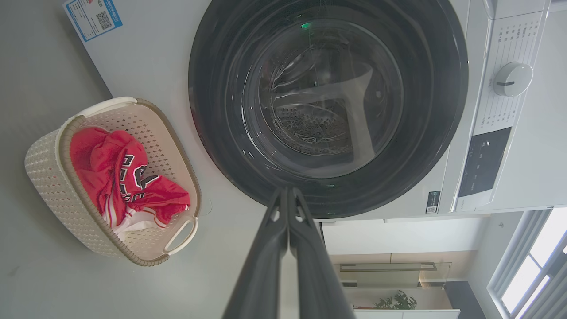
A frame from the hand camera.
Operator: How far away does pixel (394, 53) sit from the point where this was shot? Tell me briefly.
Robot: Pixel (394, 53) lies at roughly 339 millimetres from the camera.
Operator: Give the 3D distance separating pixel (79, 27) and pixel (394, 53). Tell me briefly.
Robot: The direct distance between pixel (79, 27) and pixel (394, 53) works out to 539 millimetres.
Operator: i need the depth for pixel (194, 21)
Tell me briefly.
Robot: From the viewpoint of this photo, pixel (194, 21) is 334 millimetres away.
